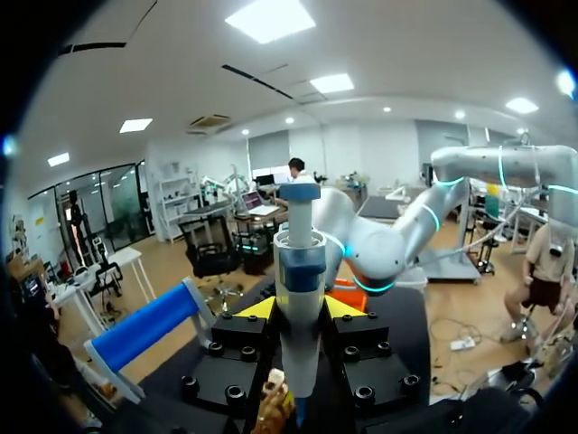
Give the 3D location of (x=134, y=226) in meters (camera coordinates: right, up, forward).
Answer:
(-4.819, -0.015, 4.114)

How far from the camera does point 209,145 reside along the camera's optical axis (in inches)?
193.19

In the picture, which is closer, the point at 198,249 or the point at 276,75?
the point at 198,249

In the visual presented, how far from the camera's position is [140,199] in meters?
4.257

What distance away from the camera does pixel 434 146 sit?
3818 millimetres

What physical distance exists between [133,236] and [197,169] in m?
2.831

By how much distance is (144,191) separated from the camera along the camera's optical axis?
432.5 centimetres

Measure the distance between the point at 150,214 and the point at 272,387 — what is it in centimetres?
630.3

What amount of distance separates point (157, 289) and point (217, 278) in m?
0.924

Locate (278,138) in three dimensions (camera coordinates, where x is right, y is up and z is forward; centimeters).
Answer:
(-61.3, 274.7, 560.0)

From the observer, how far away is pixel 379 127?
169.21 inches

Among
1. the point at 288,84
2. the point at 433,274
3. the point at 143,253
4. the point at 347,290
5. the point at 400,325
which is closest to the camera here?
the point at 400,325

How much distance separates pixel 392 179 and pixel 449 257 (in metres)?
3.199

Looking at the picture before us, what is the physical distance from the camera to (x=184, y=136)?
13.523 ft

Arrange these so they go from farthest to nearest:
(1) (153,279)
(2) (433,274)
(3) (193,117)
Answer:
(3) (193,117), (1) (153,279), (2) (433,274)

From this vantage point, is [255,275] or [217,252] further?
[255,275]

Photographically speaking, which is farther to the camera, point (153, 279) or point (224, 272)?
point (153, 279)

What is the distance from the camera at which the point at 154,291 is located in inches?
77.08

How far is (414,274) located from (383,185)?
12.270 ft

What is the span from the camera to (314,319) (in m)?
0.097

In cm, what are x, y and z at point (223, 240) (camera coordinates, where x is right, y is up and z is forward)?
(-64.8, -12.3, 158.0)

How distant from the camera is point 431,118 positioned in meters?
3.499

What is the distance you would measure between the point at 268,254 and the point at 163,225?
119.07 inches
